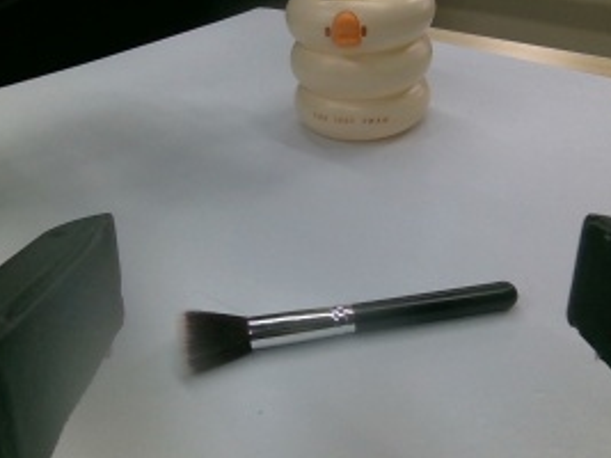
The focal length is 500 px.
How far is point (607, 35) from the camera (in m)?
1.348
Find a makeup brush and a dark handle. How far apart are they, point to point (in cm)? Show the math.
Makeup brush: pixel (225, 335), depth ≈ 21.2 cm
Dark handle: pixel (493, 298), depth ≈ 21.7 cm
Offset in the image plane ≈ 11.7 cm
Depth offset = 21.7 - 21.2 = 0.5 cm
Distance = √(offset in the image plane² + depth offset²) = √(11.7² + 0.5²) = 11.7 cm
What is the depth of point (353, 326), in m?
0.215
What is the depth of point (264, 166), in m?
0.347
